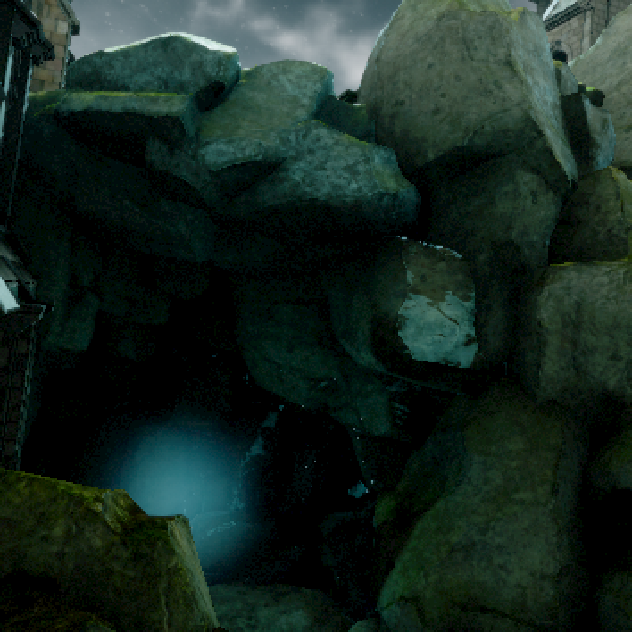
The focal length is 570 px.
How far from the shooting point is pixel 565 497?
449 inches

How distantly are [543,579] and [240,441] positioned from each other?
56.4ft

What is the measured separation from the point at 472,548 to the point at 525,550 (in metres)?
1.03

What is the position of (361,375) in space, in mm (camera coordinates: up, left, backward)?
(-1624, -1207, -16197)

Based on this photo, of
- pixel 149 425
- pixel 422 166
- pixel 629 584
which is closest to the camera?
pixel 629 584

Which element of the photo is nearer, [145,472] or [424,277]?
[424,277]

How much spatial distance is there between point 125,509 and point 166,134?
931cm

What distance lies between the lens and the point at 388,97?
13.1 meters

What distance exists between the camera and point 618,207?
12.7 meters

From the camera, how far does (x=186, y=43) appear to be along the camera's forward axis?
12542 mm

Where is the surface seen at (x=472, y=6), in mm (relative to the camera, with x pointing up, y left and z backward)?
(6985, -3477, -12697)

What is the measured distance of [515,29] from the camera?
12322 millimetres

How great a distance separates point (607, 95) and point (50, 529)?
18.8 m

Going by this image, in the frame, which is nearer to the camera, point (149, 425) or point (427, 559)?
point (427, 559)

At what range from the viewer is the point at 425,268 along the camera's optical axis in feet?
42.4

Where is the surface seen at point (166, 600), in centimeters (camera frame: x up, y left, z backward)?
(-247, 132, -507)

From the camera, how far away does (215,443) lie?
26391 mm

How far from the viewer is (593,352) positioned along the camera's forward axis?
12.1 m

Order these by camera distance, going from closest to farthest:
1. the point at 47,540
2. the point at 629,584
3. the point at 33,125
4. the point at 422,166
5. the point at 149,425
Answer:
the point at 47,540 → the point at 629,584 → the point at 422,166 → the point at 33,125 → the point at 149,425

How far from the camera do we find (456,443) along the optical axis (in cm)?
1342

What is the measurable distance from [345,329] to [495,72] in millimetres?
7322

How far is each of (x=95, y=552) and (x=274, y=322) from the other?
13.1 metres

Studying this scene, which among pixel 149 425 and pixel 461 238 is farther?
pixel 149 425
